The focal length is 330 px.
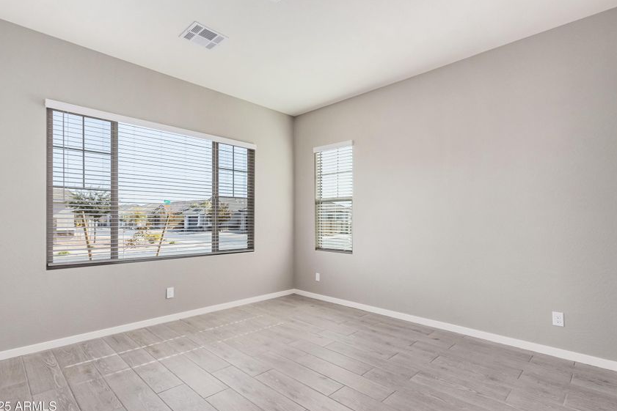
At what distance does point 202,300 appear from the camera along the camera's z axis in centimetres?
400

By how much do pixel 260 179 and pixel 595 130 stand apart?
3632 millimetres

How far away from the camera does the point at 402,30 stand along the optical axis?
2.83 meters

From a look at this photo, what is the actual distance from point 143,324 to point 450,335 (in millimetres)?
3135

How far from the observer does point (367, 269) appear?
13.6 feet

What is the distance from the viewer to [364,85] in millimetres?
4000

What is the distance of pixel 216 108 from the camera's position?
4202 millimetres

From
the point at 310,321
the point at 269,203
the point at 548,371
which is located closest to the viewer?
the point at 548,371

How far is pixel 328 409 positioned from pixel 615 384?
6.63 feet

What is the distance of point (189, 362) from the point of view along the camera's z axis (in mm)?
2678

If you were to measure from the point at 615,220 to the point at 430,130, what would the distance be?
69.5 inches

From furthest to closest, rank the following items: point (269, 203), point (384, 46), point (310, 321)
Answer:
point (269, 203), point (310, 321), point (384, 46)

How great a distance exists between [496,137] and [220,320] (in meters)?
3.44

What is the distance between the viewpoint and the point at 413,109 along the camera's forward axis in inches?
147

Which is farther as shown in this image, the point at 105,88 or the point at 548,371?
the point at 105,88

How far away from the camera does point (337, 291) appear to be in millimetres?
4511

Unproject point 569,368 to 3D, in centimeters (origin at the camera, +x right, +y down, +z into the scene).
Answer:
(202, 126, 254)

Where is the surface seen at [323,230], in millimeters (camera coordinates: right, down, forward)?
(223, 359, 4774)

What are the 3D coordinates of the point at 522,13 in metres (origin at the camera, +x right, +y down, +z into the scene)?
(1.69, -1.52, 2.60)

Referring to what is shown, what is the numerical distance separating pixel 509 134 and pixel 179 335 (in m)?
3.69

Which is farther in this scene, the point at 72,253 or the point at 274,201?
the point at 274,201

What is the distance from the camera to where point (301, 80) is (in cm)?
386

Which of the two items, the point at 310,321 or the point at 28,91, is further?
the point at 310,321
